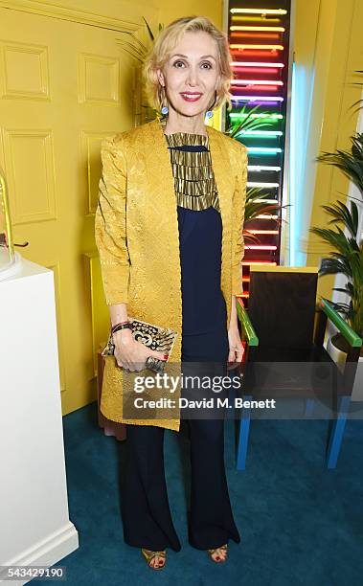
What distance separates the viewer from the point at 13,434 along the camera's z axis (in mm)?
1610

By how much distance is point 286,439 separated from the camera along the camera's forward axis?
8.43ft

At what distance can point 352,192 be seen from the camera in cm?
304

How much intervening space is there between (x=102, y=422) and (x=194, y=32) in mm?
1844

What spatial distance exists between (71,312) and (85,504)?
95 cm

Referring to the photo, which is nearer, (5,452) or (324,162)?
(5,452)

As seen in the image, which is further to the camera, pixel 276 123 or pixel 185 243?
pixel 276 123

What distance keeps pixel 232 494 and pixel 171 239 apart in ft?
4.18

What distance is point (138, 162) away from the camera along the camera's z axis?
1440 millimetres

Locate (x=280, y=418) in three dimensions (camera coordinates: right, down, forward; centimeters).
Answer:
(53, 68, 273)

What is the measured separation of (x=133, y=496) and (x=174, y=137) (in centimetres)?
120

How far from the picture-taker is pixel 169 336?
1544 mm

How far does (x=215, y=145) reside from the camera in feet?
5.12

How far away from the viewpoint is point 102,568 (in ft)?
5.95

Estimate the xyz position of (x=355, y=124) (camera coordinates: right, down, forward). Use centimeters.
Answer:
(99, -96, 291)

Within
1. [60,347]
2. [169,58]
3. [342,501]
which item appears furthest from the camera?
[60,347]

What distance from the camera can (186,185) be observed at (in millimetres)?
1484

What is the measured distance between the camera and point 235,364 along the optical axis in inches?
70.5

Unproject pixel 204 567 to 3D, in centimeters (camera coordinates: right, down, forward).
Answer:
(8, 98, 182)

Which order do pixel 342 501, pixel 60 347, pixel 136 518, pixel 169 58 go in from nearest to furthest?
pixel 169 58 → pixel 136 518 → pixel 342 501 → pixel 60 347

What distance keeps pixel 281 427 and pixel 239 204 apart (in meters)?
1.45

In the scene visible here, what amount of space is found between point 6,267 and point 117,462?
4.10ft

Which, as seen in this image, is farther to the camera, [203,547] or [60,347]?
[60,347]
